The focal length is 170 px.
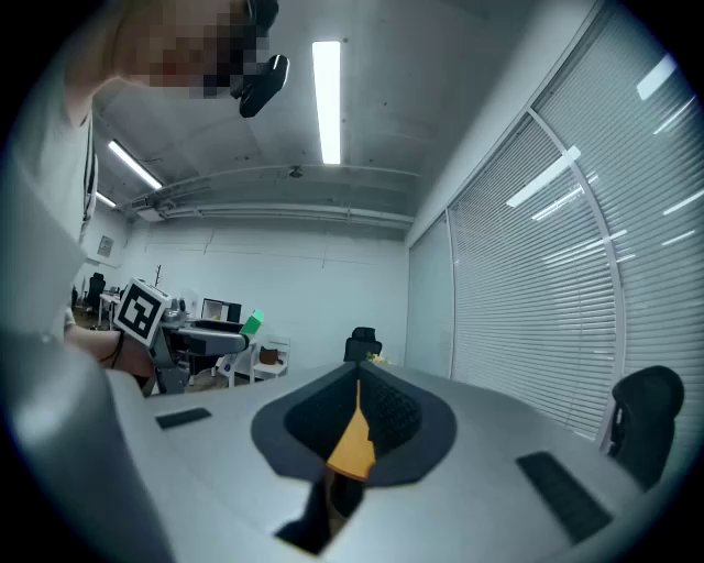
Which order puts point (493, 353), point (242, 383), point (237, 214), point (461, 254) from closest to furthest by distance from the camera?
point (493, 353), point (461, 254), point (242, 383), point (237, 214)

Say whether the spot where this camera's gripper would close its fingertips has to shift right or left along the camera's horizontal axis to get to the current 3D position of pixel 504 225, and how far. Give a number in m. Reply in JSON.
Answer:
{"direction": "right", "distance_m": 0.910}

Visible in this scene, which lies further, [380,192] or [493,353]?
[380,192]

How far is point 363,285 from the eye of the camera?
2590 millimetres

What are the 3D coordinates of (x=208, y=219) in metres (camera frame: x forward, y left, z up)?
(2.804, 3.191, 1.327)

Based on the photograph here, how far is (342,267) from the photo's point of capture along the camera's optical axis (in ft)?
8.690

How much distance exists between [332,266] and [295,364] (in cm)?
164.5

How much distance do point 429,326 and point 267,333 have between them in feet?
7.579

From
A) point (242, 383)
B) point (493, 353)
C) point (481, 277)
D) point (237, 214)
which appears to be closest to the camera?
point (493, 353)

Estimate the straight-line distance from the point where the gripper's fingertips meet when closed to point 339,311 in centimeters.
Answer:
243.4

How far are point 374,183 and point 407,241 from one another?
106.5 centimetres

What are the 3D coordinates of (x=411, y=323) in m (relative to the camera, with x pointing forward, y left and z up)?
(2.111, -0.757, -0.582)

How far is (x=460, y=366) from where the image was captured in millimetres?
1059

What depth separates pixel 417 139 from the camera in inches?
58.40

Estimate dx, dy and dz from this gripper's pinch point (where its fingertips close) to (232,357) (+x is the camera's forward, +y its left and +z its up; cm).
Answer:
(8.6, 16.7, -5.8)

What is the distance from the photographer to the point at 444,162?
1.434 meters

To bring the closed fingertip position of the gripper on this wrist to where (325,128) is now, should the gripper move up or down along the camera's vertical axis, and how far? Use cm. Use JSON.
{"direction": "up", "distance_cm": 144.2}

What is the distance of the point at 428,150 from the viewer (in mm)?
1806

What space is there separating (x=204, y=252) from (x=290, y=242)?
1920 mm

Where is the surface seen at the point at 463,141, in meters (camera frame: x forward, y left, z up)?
(1.066, -0.972, 1.246)

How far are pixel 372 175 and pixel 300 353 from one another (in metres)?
3.000

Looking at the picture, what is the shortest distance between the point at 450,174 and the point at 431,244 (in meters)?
0.775

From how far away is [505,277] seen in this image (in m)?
0.772

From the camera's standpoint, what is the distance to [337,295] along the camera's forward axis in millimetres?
2547

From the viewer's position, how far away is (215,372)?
197.6 cm

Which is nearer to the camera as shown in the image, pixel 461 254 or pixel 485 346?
pixel 485 346
